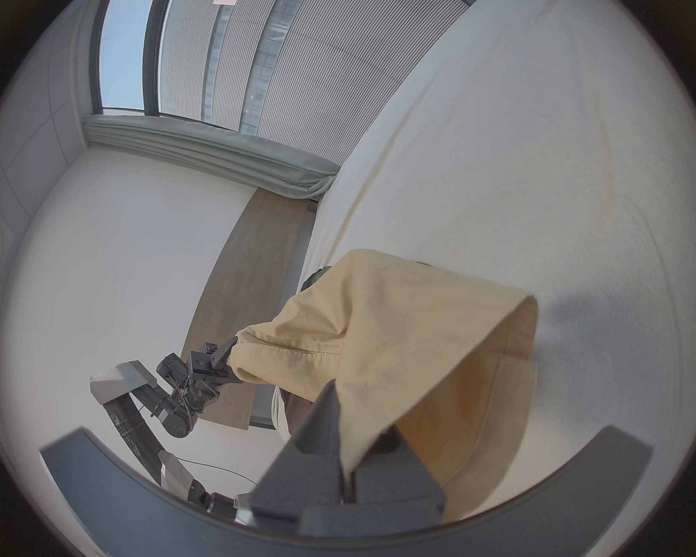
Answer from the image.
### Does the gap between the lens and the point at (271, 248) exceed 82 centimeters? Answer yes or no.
Yes

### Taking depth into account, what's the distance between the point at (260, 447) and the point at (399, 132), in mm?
About 1325 millimeters

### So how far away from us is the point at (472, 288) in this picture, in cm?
About 13.8 centimeters

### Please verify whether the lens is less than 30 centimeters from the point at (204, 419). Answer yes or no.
No

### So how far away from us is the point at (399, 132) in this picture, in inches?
About 17.6 inches

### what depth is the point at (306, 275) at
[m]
About 0.879 meters

